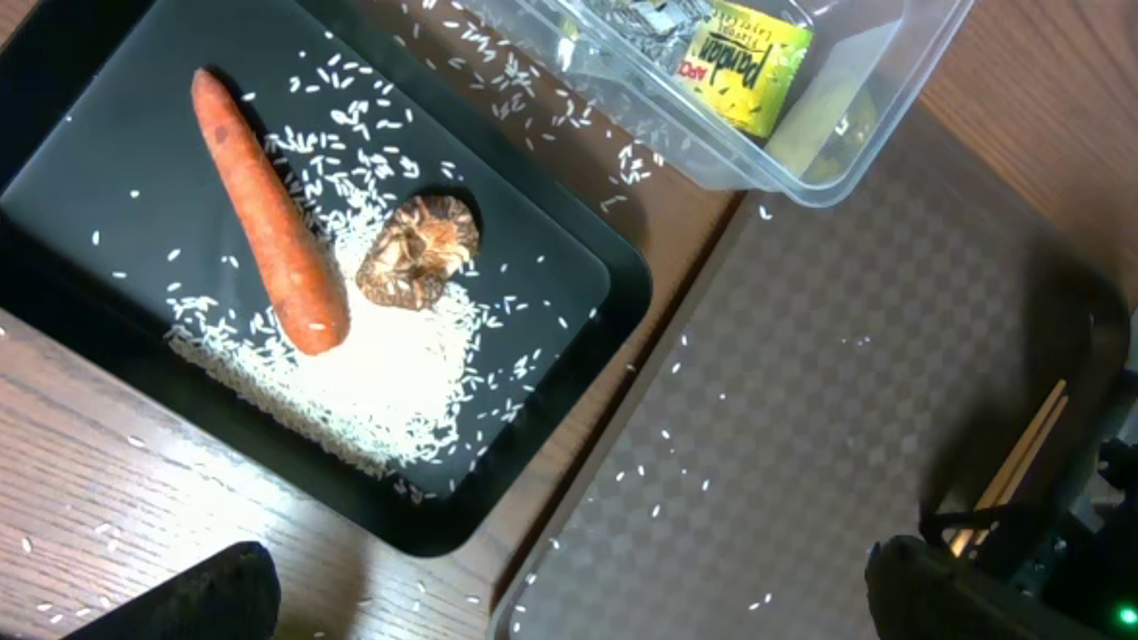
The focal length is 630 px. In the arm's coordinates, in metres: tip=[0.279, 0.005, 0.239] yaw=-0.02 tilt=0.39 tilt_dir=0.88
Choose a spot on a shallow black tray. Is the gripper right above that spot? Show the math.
Shallow black tray: pixel (97, 61)
Spot straight below the gripper: (456, 344)
Gap right in the image ≈ -0.154 m
Gap up in the image ≈ 0.131 m
Image right, in the arm's axes = (cos(yaw), sin(yaw)) = (cos(-0.02), sin(-0.02)) = (1.000, -0.020)
Image up, in the arm's axes = (-sin(yaw), cos(yaw)) = (0.020, 1.000)
Move = gap right * image right + gap up * image up = -0.154 * (1.000, -0.020) + 0.131 * (0.020, 1.000) = (-0.151, 0.134) m
Goal = tip + move = (0.279, 0.005) + (-0.151, 0.134) = (0.128, 0.139) m
Length of the move = sqrt((-0.151)^2 + 0.134^2) = 0.202 m
Lined up (within 0.02 m)? 0.202 >= 0.02, so no
